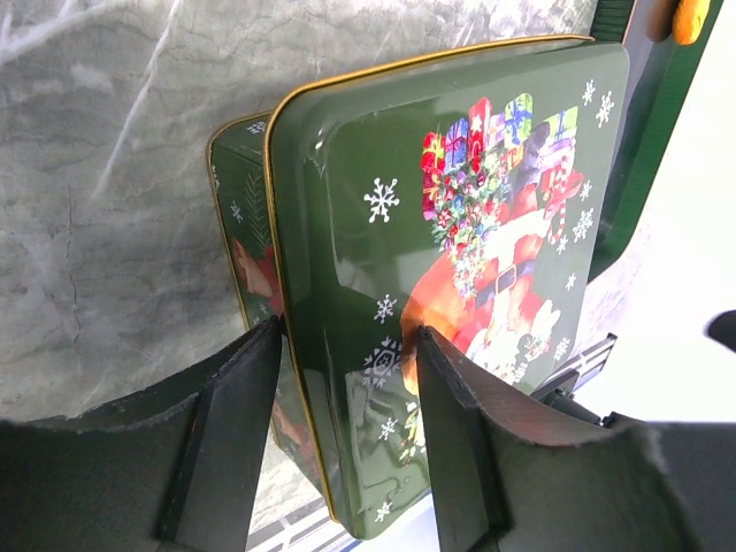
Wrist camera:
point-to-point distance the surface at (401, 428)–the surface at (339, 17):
14.3 cm
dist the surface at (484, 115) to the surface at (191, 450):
11.5 cm
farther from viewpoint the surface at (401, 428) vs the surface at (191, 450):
The surface at (401, 428)
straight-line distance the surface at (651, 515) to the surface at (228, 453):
8.4 cm
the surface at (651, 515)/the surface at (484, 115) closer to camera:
The surface at (651, 515)
